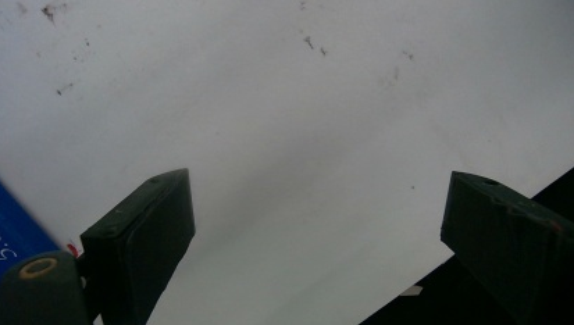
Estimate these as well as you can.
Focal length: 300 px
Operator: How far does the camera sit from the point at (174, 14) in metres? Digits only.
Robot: 0.169
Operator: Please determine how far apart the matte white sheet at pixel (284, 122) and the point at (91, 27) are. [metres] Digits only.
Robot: 0.120
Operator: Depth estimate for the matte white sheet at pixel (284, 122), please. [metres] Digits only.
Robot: 0.180
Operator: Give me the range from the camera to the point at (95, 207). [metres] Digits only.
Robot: 0.177
